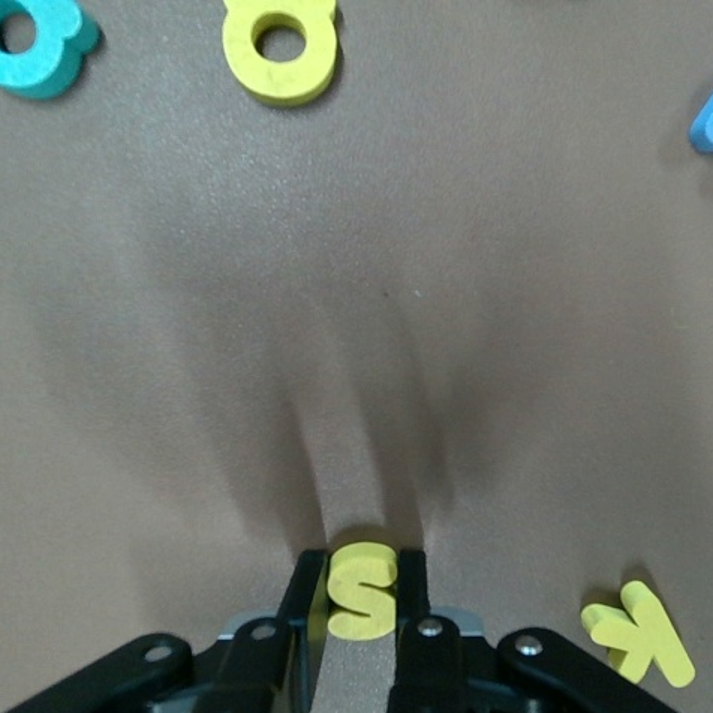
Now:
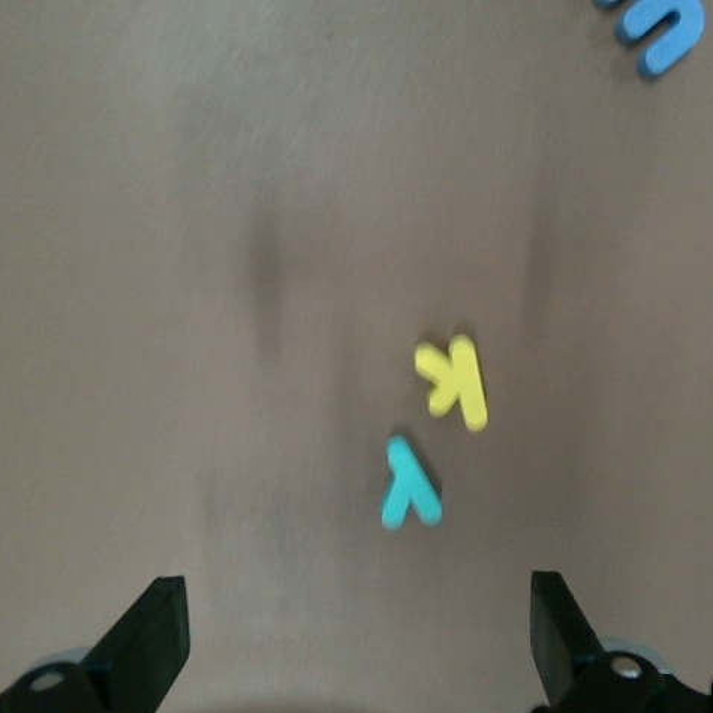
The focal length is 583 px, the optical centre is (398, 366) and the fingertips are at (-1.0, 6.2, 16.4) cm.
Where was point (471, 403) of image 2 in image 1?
[671, 662]
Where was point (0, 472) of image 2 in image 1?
out of view
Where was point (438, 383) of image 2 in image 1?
[625, 648]
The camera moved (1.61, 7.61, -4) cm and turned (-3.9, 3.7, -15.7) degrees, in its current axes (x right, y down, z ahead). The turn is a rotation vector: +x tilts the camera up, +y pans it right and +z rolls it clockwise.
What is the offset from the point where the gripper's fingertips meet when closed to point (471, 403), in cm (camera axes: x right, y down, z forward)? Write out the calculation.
Match in image 1: (671, 662)
Lens distortion: small
Without the rotation = (671, 662) rotated by (3.9, -3.7, 15.7) degrees = (540, 662)
Disparity in y = 662 - 403 = 259 px
Pixels from centre = 662 - 366 = 296 px
Depth = (focal length * move down - pixels from centre * move ahead) / disparity = (583 * 7.61 - 296 * (-4)) / 259 = (4436.63 - (-1184)) / 259 = 5620.63 / 259 = 21.7 cm
Right of the camera = (x - centre x) * depth / focal length = (471 - 398) * 21.7 / 583 = 2.7 cm
Down from the camera = (y - centre y) * depth / focal length = (403 - 366) * 21.7 / 583 = 1.4 cm
Offset = (right, down, depth) - fingertips = (2.7, 1.4, 21.7) - (-1.0, 6.2, 16.4) = (3.7, -4.8, 5.3) cm
Would the fingertips close on that exact spot? no
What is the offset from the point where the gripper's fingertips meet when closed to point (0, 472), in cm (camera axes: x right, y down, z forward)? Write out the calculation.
Match in image 1: out of view, so can't triangulate
Estimated depth: about 21.3 cm
Right of the camera: about -14.7 cm
Down from the camera: about 3.9 cm
Offset = (right, down, depth) - fingertips = (-14.7, 3.9, 21.3) - (-1.0, 6.2, 16.4) = (-13.7, -2.3, 4.9) cm
Would the fingertips close on that exact spot? no
